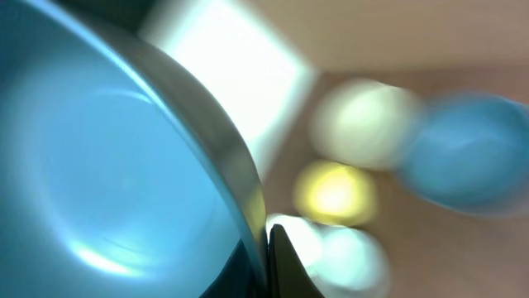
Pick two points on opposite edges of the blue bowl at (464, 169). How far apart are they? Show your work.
Physical size ≈ 18.7 cm
Edges: (452, 209), (490, 94)
Apparent size = √((490 − 452)² + (209 − 94)²) = 121 px
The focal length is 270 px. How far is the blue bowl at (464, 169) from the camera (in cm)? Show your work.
Depth = focal length × physical size / apparent size = 270 × 18.7 / 121 = 41.7 cm
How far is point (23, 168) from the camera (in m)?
0.130
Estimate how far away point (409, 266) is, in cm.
39.4
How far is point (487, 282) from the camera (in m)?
0.330
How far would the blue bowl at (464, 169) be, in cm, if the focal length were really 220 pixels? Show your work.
Depth = focal length × physical size / apparent size = 220 × 18.7 / 121 = 34.0 cm
